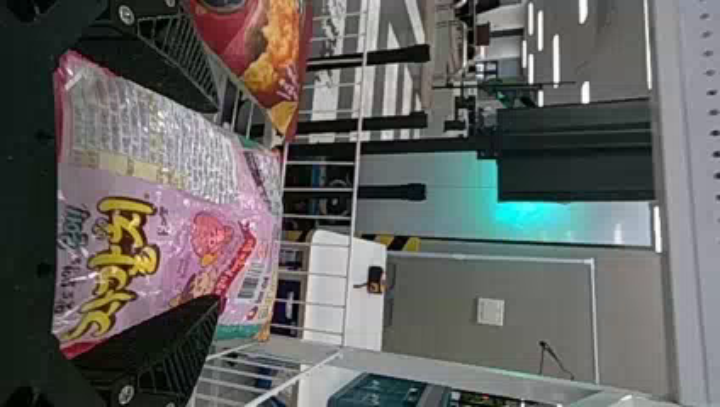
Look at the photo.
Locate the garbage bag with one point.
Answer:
garbage bag not found
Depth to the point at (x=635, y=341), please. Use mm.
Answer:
1608
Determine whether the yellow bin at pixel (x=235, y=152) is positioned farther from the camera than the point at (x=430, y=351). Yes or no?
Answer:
no yellow bin in view
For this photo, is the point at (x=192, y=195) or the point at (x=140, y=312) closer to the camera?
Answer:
point at (x=140, y=312)
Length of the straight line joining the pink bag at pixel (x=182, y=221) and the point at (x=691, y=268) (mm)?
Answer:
337
